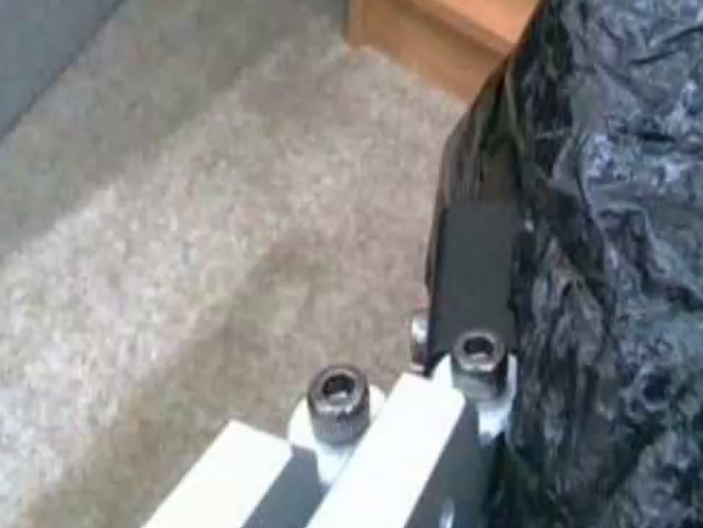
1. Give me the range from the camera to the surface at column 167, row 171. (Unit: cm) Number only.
52.2
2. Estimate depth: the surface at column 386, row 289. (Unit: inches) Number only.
19.0
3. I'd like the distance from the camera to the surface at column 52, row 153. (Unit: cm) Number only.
52.0
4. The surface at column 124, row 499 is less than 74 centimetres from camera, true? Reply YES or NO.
YES
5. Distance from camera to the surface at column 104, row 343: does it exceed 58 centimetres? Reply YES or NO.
NO
